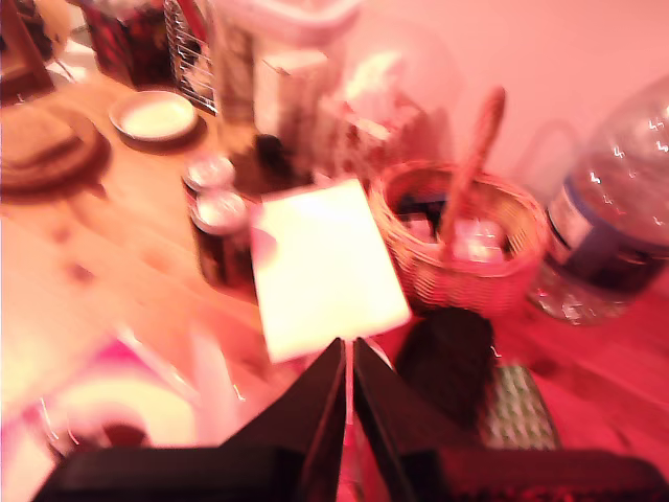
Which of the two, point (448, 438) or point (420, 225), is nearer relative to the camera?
point (448, 438)

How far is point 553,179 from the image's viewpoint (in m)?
0.655

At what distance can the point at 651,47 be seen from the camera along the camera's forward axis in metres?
0.493

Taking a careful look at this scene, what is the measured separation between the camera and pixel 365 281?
1.674 feet

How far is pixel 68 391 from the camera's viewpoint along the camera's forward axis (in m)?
0.484

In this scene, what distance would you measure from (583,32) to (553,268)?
266mm

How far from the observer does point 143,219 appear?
64.8cm

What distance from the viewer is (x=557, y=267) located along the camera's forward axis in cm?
56.9

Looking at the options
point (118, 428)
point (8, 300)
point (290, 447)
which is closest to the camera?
point (290, 447)

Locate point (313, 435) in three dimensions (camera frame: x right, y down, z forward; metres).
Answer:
(-0.005, 0.031, 0.081)

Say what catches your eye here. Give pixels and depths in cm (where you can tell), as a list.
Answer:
- wicker basket (460, 245)
- white square slab (323, 267): 53.3 cm

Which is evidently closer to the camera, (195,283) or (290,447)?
(290,447)

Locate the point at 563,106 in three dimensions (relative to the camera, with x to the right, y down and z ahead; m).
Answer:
(0.274, -0.181, 0.585)

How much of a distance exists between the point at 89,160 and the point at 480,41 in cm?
55.3

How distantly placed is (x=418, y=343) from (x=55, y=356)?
15.38 inches

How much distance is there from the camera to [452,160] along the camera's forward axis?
0.726m

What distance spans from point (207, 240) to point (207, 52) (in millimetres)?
374

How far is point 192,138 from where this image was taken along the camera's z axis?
77.1cm
